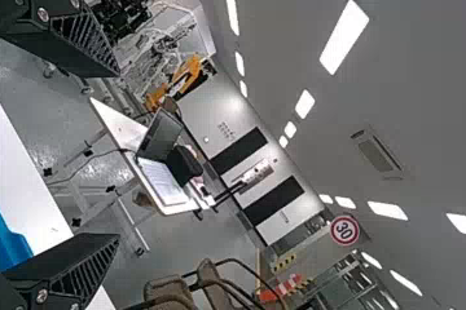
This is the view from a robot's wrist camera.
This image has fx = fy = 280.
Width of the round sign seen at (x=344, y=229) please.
45.6 centimetres.

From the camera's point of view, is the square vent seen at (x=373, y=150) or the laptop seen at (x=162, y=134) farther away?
The square vent.

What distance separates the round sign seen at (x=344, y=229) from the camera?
449.0 centimetres.

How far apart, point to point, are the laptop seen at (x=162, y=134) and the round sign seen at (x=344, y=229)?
410.3 centimetres.

